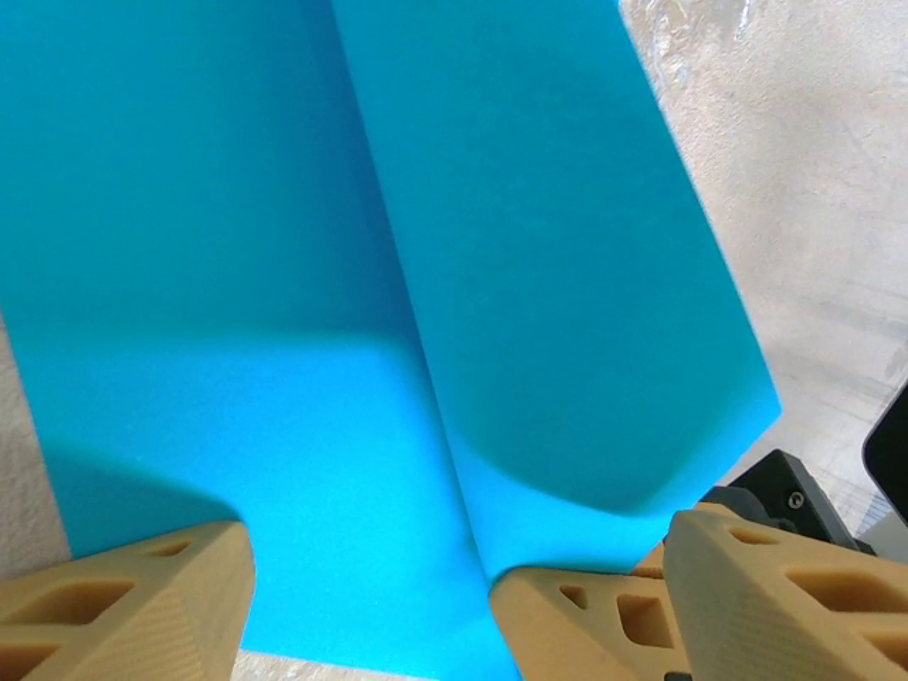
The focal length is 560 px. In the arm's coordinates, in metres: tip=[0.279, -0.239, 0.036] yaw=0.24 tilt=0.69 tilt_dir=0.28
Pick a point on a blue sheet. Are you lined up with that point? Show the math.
Blue sheet: at (219, 344)
Going straight down, the gripper lands at: (391, 483)
Error right in the image ≈ -0.026 m
Error up in the image ≈ 0.037 m
Image right, in the arm's axes = (cos(yaw), sin(yaw)) = (cos(0.24), sin(0.24)) = (0.971, 0.238)
Image up, in the arm's axes = (-sin(yaw), cos(yaw)) = (-0.238, 0.971)
Move = error right × image right + error up × image up = -0.026 × (0.971, 0.238) + 0.037 × (-0.238, 0.971) = (-0.034, 0.030) m
Goal = tip + move = (0.279, -0.239) + (-0.034, 0.030) = (0.245, -0.209) m
Distance to move = √((-0.034)² + 0.030²) = 0.045 m
Lined up (within 0.02 m)? 0.045 ≥ 0.02, so no
